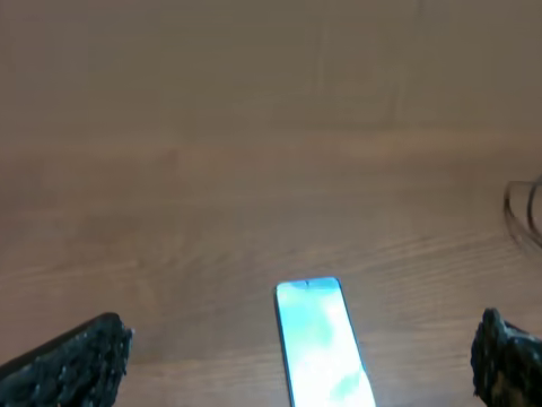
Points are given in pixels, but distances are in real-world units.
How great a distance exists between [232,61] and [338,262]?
0.329 meters

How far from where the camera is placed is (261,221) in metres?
0.488

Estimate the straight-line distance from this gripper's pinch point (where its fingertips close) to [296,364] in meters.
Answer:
0.285

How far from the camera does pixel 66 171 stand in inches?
21.31

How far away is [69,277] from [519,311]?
514 mm

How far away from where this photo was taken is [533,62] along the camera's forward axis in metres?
0.595

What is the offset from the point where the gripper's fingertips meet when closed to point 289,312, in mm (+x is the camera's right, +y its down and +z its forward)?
(12, 82, 295)

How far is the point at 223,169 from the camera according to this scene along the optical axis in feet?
1.822

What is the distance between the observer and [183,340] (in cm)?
37.6

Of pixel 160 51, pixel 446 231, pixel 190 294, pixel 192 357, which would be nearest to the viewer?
pixel 192 357

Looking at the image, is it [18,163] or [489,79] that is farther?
[489,79]

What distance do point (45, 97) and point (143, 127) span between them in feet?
0.440

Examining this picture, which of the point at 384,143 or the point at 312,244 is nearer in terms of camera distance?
the point at 312,244

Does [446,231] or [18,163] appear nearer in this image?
[446,231]

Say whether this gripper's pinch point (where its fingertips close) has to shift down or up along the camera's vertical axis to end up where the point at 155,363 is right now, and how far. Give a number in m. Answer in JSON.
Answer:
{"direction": "down", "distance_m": 0.119}

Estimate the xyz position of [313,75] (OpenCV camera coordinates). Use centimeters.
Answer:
(6.7, -20.1, 57.3)

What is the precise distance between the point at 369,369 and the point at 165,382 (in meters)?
0.196

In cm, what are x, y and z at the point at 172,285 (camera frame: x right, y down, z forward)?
(-10.8, 9.1, 41.8)

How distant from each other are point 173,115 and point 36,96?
18.5 cm

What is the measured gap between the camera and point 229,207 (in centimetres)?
50.3

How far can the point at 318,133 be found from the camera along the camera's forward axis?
2.061 feet

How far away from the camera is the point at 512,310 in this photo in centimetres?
40.3

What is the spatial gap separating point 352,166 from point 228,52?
25.0 centimetres

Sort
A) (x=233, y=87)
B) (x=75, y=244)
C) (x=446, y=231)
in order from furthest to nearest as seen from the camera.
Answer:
(x=233, y=87), (x=446, y=231), (x=75, y=244)

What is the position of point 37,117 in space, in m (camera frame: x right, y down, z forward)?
(-0.343, -0.128, 0.575)

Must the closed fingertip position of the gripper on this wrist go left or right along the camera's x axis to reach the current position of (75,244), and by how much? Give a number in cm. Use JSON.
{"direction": "left", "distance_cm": 23.7}

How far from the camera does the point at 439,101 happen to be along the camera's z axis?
630 millimetres
